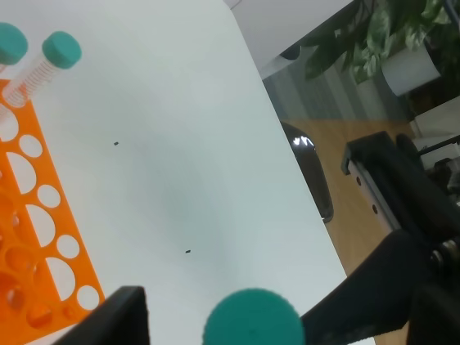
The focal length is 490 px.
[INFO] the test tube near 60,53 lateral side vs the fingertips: left
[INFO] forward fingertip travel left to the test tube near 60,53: 0.213m
